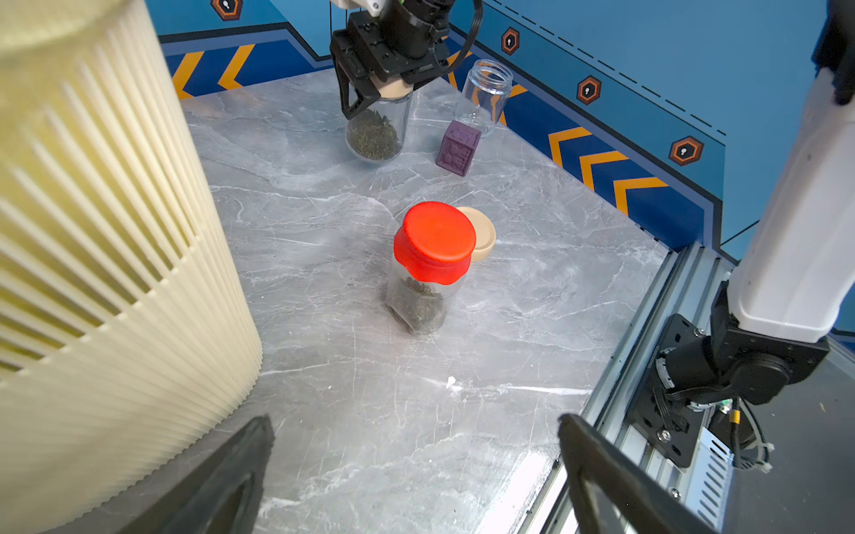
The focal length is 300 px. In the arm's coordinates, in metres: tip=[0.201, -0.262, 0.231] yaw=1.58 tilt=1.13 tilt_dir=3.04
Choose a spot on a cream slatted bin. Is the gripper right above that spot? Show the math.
Cream slatted bin: at (115, 231)
Where the gripper would land: (365, 477)
Error right in the picture ≈ -0.101 m
Error up in the picture ≈ 0.047 m
Picture right, in the arm's axes = (cos(yaw), sin(yaw)) = (cos(1.58), sin(1.58)) = (-0.009, 1.000)
Picture up, in the arm's axes = (-sin(yaw), cos(yaw)) = (-1.000, -0.009)
Move = error right × picture right + error up × picture up = -0.101 × (-0.009, 1.000) + 0.047 × (-1.000, -0.009) = (-0.046, -0.101) m
New position = tip + move = (0.201, -0.262) + (-0.046, -0.101) = (0.155, -0.363) m
Distance to move = √((-0.046)² + (-0.101)²) = 0.111 m
Lined up (within 0.02 m)? 0.111 ≥ 0.02, so no
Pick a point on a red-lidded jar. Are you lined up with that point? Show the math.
Red-lidded jar: at (427, 269)
Where the gripper would land: (365, 477)
Error right in the picture ≈ 0.029 m
Error up in the picture ≈ 0.128 m
Picture right, in the arm's axes = (cos(yaw), sin(yaw)) = (cos(1.58), sin(1.58)) = (-0.009, 1.000)
Picture up, in the arm's axes = (-sin(yaw), cos(yaw)) = (-1.000, -0.009)
Move = error right × picture right + error up × picture up = 0.029 × (-0.009, 1.000) + 0.128 × (-1.000, -0.009) = (-0.128, 0.028) m
New position = tip + move = (0.201, -0.262) + (-0.128, 0.028) = (0.073, -0.234) m
Distance to move = √((-0.128)² + 0.028²) = 0.131 m
Lined up (within 0.02 m)? 0.131 ≥ 0.02, so no
